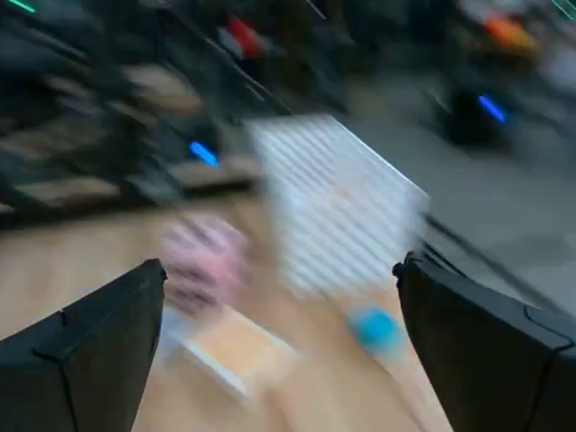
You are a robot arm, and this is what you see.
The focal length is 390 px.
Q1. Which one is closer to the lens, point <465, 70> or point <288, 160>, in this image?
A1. point <288, 160>

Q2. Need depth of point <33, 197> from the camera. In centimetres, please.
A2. roughly 58.3 cm

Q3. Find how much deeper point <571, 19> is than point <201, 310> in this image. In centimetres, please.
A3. roughly 225.8 cm

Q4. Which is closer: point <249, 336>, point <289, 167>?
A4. point <249, 336>

